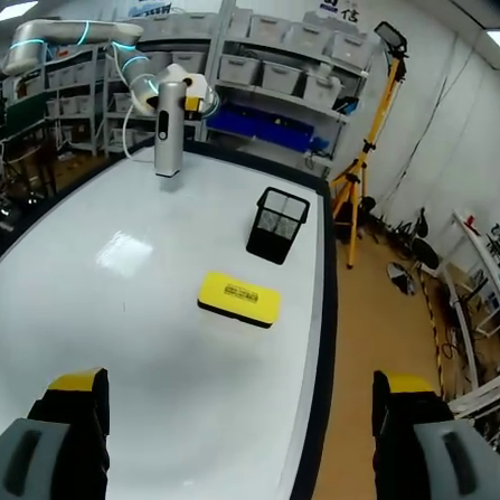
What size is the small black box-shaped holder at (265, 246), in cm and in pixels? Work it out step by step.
Physical size ≈ 12.2 cm
Endpoints: (263, 258), (288, 193)
Size in pixels = sqrt((288 - 263)^2 + (258 - 193)^2) = 70 px
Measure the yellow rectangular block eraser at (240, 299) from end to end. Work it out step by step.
Physical size ≈ 10.6 cm
Endpoints: (202, 287), (277, 312)
Size in pixels = sqrt((277 - 202)^2 + (312 - 287)^2) = 79 px
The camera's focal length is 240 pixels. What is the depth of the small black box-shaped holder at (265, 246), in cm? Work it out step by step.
Depth = focal length * physical size / size in pixels = 240 * 12.2 / 70 = 41.8 cm
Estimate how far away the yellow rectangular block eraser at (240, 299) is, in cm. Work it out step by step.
Depth = focal length * physical size / size in pixels = 240 * 10.6 / 79 = 32.2 cm
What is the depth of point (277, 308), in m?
0.31
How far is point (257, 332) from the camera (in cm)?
31.2
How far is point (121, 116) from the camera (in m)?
1.78
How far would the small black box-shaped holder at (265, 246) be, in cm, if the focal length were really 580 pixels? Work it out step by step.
Depth = focal length * physical size / size in pixels = 580 * 12.2 / 70 = 101.1 cm
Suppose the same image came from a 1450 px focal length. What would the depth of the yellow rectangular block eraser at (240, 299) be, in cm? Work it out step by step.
Depth = focal length * physical size / size in pixels = 1450 * 10.6 / 79 = 194.6 cm
